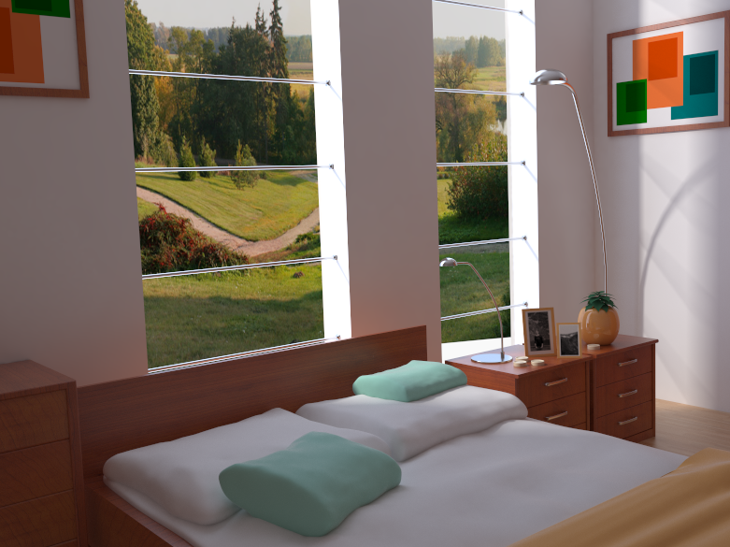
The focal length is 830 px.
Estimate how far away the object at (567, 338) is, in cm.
323.8
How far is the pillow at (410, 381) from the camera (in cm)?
296.7
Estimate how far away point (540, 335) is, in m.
3.269
